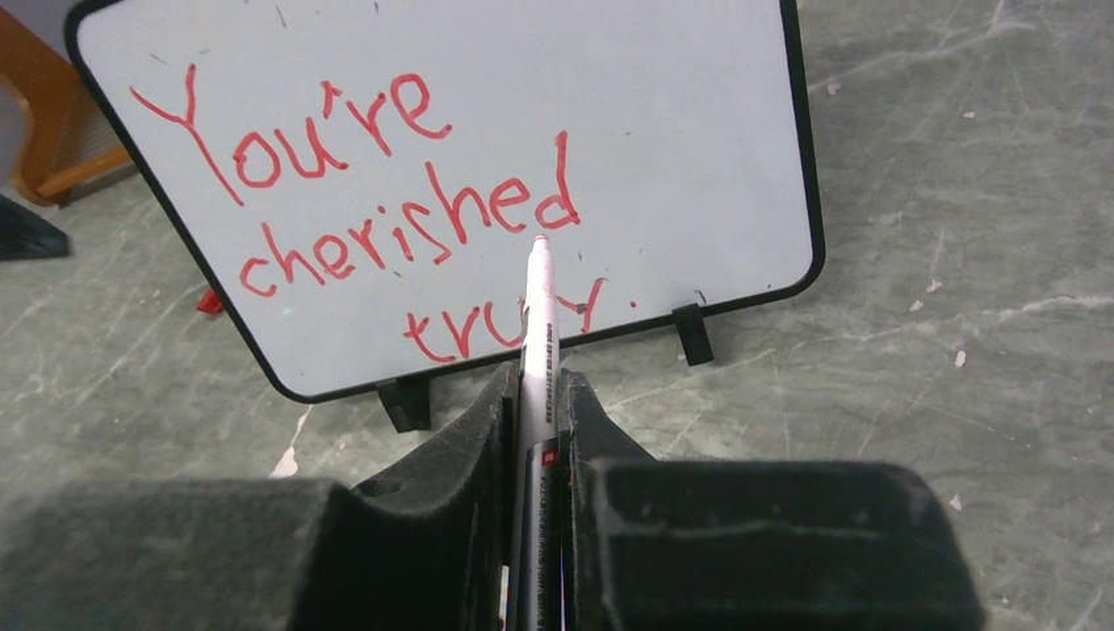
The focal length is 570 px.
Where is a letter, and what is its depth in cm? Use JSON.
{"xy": [191, 71], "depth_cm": 24.7}
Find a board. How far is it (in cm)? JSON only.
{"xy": [365, 138], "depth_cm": 25.4}
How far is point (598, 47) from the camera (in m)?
0.229
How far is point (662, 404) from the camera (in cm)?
29.3
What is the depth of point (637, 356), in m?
0.309
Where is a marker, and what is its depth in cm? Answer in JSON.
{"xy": [535, 531], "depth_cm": 11.0}
